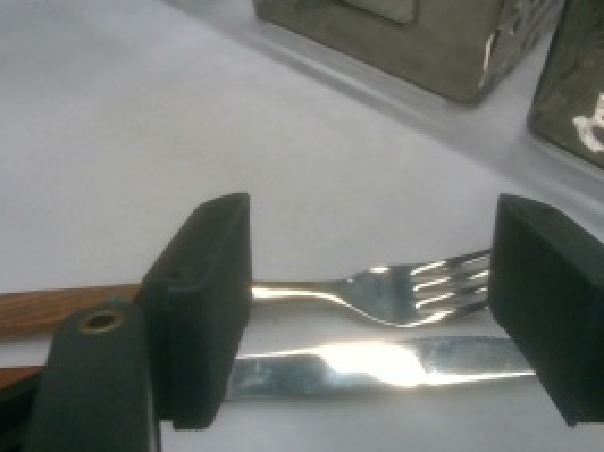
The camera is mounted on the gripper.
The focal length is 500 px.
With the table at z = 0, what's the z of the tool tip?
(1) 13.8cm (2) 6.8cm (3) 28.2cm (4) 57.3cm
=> (2) 6.8cm
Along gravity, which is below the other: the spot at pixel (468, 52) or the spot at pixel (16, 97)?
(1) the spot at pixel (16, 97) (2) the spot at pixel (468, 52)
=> (1) the spot at pixel (16, 97)
